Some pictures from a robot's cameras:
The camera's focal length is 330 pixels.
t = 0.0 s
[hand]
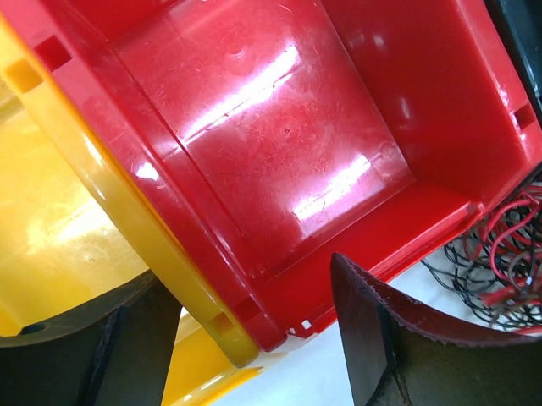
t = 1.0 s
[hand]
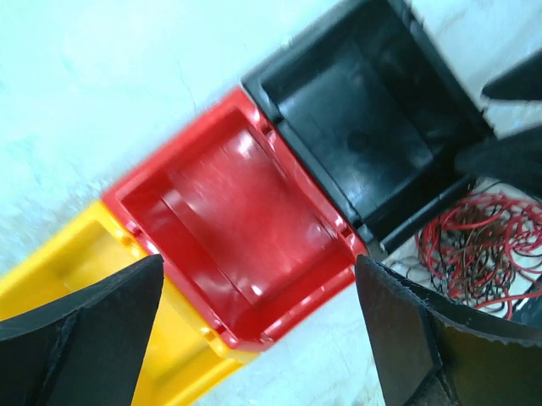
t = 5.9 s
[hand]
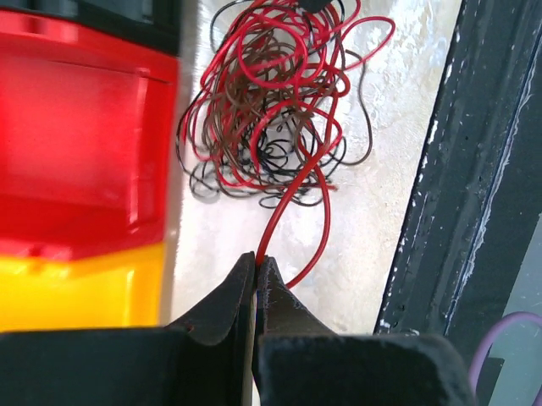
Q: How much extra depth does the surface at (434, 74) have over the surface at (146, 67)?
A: 59 millimeters
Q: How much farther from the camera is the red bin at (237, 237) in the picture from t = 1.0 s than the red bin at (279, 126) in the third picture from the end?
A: 124 millimeters
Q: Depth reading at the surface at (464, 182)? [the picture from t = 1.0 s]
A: 248 millimeters
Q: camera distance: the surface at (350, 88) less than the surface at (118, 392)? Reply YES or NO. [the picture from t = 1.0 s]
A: NO
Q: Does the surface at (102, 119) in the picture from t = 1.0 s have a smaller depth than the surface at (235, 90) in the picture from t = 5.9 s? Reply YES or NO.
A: NO
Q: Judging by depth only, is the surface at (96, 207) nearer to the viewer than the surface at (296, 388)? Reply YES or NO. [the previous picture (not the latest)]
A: YES
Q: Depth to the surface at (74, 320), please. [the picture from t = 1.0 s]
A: 80 millimeters
